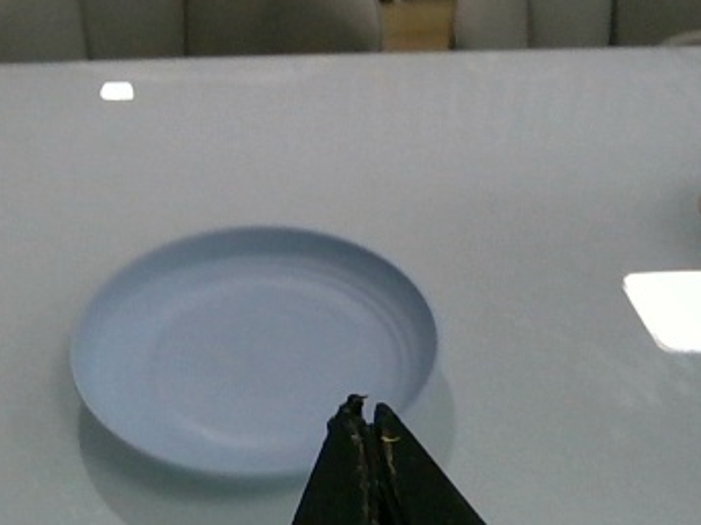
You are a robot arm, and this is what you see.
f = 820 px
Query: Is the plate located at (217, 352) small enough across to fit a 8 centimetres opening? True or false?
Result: false
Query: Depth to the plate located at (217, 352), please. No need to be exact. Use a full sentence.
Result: Looking through the camera, the plate located at (217, 352) is about 46 centimetres away.
